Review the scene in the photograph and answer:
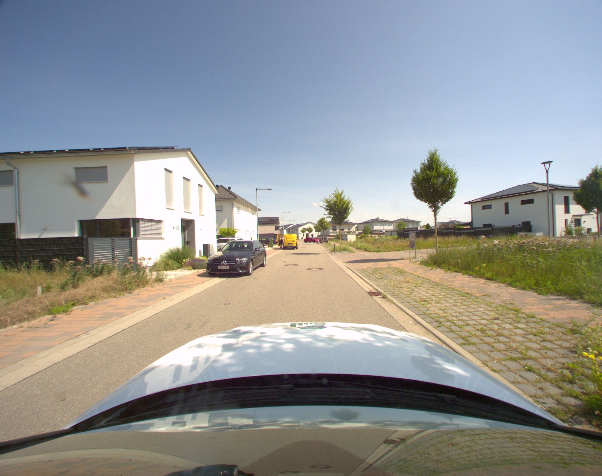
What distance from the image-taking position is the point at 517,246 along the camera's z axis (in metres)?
8.14

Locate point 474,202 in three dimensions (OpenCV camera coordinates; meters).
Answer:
(28.61, -5.73, 38.15)

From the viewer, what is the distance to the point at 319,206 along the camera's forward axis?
2099 centimetres

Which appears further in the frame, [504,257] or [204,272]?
[204,272]

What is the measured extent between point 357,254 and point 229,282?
12.0m

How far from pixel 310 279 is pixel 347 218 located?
1366cm

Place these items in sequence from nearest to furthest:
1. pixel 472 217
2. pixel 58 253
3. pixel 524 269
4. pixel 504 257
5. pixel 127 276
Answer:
1. pixel 524 269
2. pixel 127 276
3. pixel 504 257
4. pixel 58 253
5. pixel 472 217

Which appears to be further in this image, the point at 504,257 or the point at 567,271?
the point at 504,257

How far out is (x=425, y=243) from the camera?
20772mm

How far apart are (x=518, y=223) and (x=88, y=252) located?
4526 cm

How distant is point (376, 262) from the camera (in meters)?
12.4

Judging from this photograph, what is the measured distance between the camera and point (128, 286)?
21.6 ft

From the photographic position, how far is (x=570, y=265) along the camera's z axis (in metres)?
5.12

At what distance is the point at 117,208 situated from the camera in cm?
1064

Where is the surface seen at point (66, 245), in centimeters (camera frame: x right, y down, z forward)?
(-872, 30, 823)

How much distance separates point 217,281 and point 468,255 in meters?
9.23

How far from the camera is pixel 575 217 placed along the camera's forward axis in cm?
2916

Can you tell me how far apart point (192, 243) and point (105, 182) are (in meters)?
6.36

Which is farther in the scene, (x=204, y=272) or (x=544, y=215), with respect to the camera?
(x=544, y=215)

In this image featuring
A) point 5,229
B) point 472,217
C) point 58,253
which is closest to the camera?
point 58,253

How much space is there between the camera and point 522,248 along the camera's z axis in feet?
26.6

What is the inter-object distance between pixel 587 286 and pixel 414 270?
467 cm

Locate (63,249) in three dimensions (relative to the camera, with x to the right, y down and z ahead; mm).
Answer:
(-8794, 453, 8207)
